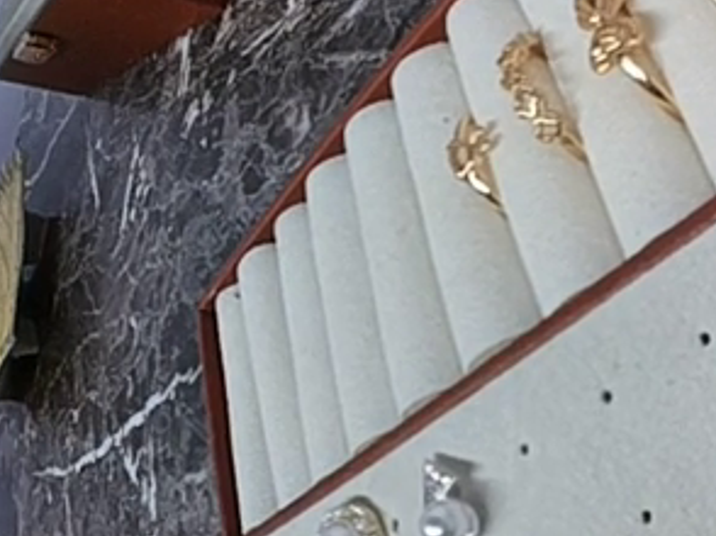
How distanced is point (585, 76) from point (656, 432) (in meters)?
0.048

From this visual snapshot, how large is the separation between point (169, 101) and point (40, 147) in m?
0.316

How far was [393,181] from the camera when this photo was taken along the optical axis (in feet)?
0.457

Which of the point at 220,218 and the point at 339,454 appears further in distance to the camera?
the point at 220,218

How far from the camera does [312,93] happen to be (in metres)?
0.216

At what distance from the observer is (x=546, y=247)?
0.348 ft

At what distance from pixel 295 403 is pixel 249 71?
13.5cm

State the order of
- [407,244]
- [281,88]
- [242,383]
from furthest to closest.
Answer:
[281,88], [242,383], [407,244]

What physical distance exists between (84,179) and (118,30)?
12.8 cm

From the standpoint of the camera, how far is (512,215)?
0.113m

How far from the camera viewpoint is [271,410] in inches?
6.43

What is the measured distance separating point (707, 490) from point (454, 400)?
0.140 feet

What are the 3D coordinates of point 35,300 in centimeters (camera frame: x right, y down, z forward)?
(-20.8, 1.7, 51.2)

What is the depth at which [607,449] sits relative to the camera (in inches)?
3.53

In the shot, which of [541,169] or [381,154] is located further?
[381,154]

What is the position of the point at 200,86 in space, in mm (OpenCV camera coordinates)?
(-57, -66, 295)

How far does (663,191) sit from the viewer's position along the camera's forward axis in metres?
0.091

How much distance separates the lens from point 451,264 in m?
0.121

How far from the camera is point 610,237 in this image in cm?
9.9

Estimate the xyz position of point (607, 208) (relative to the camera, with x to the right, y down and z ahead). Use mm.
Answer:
(31, -8, 100)

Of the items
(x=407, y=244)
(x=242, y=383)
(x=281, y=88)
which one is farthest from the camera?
(x=281, y=88)

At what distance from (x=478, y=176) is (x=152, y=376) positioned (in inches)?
7.93

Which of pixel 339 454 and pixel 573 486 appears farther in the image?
pixel 339 454
